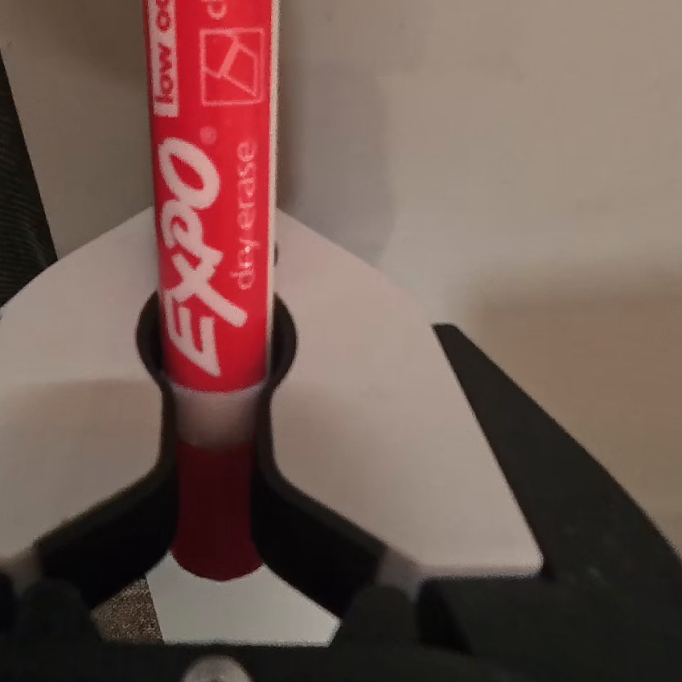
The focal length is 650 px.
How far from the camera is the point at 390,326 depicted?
10.0cm

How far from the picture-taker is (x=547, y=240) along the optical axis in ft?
0.519

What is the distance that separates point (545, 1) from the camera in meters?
0.132

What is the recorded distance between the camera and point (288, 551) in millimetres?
79

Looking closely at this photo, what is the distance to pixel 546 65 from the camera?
0.139 meters

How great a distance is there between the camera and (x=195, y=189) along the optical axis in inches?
3.13

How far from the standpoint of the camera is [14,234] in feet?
0.646
